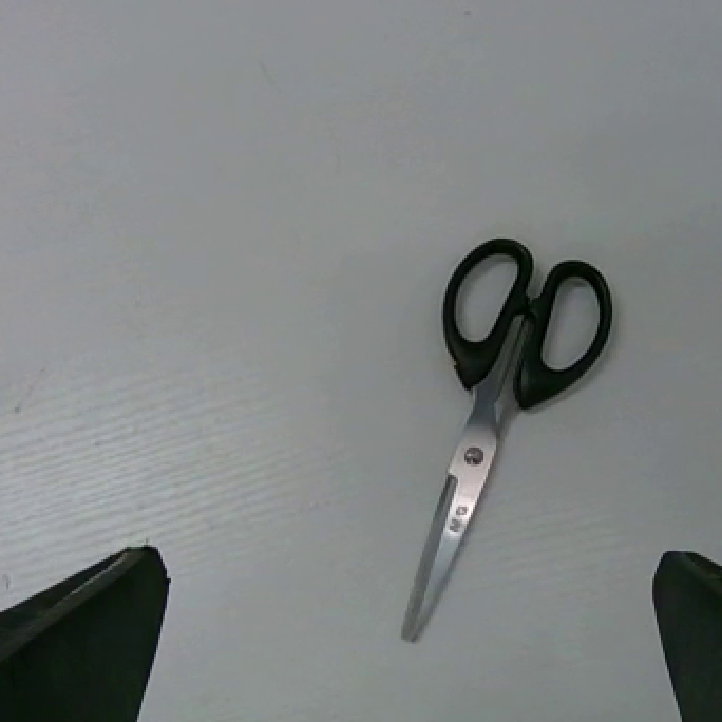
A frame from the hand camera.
[request] which way to nudge the arm for the scissors, left or right
A. right
B. left
[reply] A.
[request] how far till the fingertips are even with the scissors
A. 0.153 metres
B. 0.080 metres
C. 0.042 metres
D. 0.022 metres
[reply] A.
